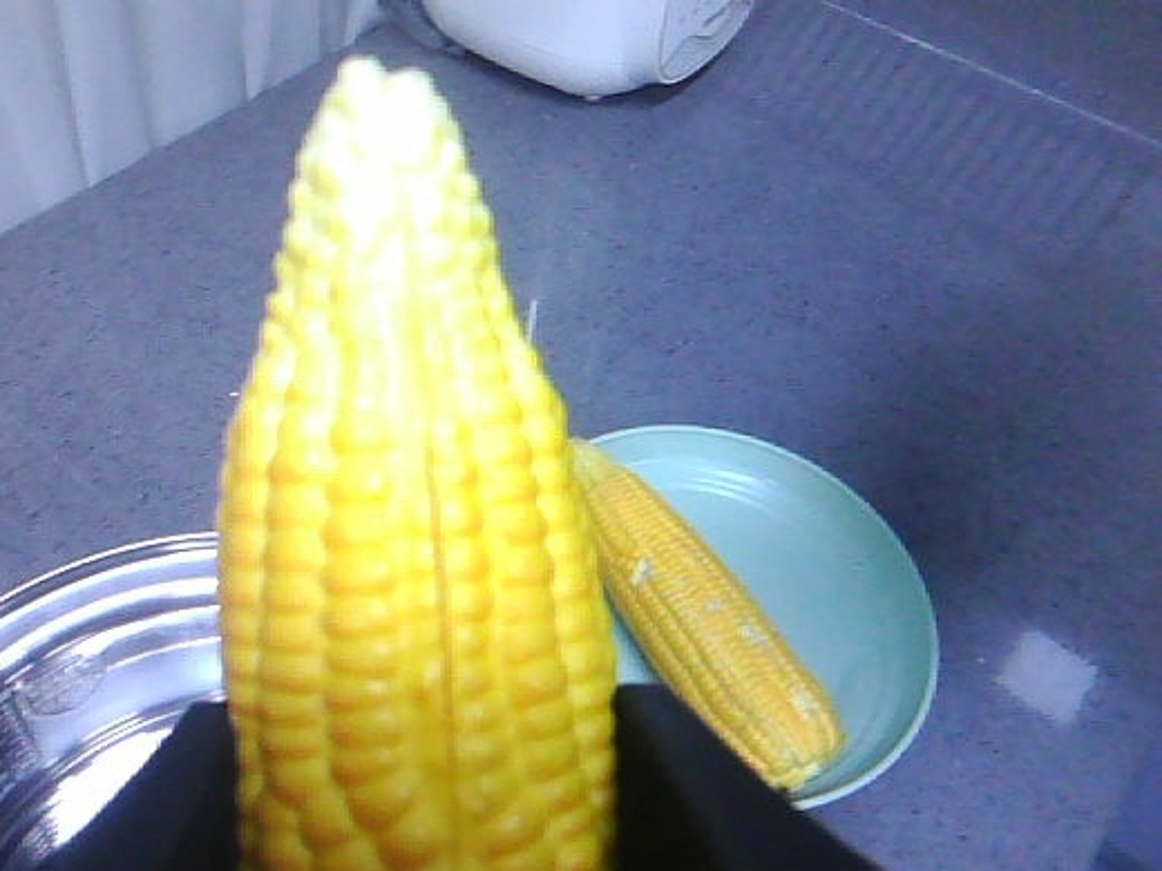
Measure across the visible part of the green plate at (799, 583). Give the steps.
Physical span ≈ 16.8 cm
Edges: (715, 430), (896, 759)
Span in the image = √((896 - 715)² + (759 - 430)²) = 376 px
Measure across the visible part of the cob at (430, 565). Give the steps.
Physical span ≈ 3.6 cm
Edges: (222, 568), (593, 563)
Span in the image = √((593 - 222)² + (568 - 563)²) = 371 px
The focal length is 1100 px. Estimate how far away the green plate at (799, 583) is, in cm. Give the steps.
Depth = focal length · physical span / span in the image = 1100 · 16.8 / 376 = 49.1 cm
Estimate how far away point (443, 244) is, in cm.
10.6
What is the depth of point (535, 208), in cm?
68.9
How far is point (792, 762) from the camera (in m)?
0.408
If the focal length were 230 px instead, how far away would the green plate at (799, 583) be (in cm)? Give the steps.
Depth = focal length · physical span / span in the image = 230 · 16.8 / 376 = 10.3 cm
